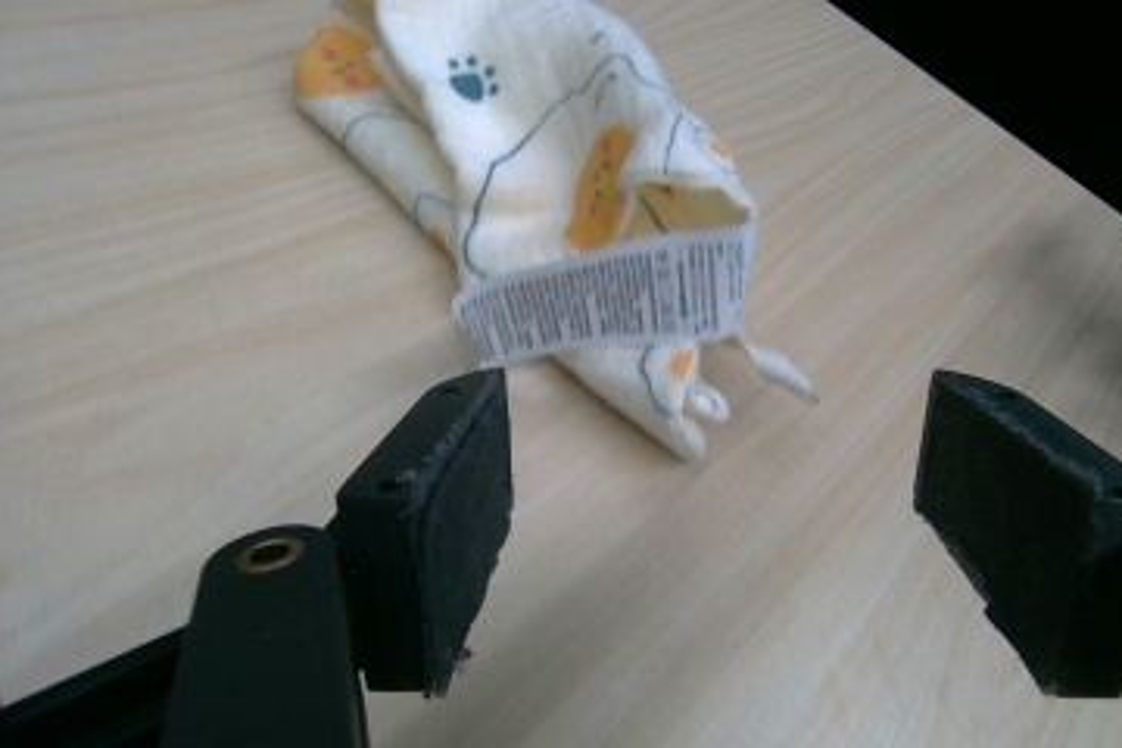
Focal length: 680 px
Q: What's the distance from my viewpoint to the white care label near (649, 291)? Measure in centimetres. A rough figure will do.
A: 17
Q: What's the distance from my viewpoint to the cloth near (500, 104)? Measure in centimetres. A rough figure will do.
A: 20
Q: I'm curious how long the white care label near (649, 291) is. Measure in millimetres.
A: 73
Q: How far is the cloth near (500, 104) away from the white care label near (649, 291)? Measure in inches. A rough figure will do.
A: 3
